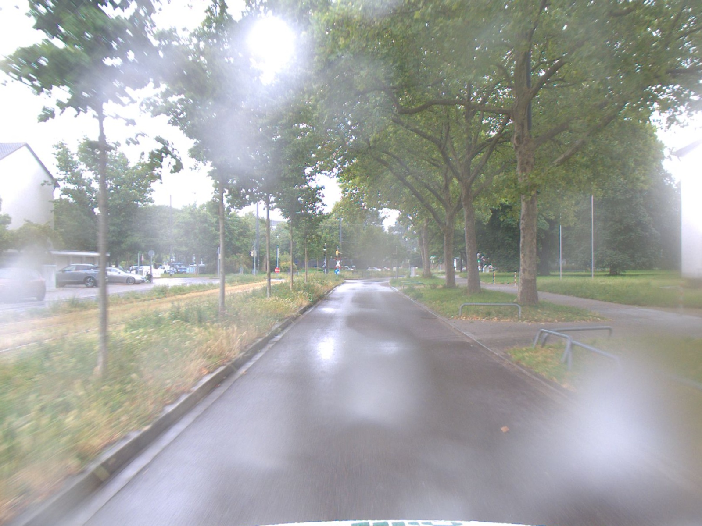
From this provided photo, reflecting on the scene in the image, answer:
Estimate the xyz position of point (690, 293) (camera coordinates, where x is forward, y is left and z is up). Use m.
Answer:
(24.61, -11.95, -1.02)

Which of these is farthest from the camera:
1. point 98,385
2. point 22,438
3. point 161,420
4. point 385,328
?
point 385,328

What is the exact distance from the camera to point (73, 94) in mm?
7490

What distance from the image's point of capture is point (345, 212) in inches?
2710

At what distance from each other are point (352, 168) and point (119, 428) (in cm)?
3644

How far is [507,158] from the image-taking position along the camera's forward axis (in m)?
37.5

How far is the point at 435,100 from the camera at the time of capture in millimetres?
22146

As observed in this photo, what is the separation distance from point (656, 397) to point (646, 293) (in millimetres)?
20658

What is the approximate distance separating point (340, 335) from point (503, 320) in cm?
615

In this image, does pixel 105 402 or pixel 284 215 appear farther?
pixel 284 215

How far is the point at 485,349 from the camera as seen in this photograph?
13.4 metres

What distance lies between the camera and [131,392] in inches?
291

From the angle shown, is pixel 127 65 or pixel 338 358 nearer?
pixel 127 65

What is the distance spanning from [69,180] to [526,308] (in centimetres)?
5549

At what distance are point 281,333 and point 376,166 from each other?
27.8 meters

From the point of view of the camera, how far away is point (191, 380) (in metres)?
8.31

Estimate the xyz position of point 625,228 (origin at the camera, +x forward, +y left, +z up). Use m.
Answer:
(59.45, -23.26, 2.77)

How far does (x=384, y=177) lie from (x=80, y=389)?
34957 mm

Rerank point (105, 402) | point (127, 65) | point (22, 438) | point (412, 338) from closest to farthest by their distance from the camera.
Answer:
point (22, 438)
point (105, 402)
point (127, 65)
point (412, 338)

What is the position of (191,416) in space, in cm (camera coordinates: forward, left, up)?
(728, 162, -149)

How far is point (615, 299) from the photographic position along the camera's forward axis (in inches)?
1051

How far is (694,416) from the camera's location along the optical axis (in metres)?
6.66

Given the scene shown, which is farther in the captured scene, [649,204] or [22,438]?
[649,204]
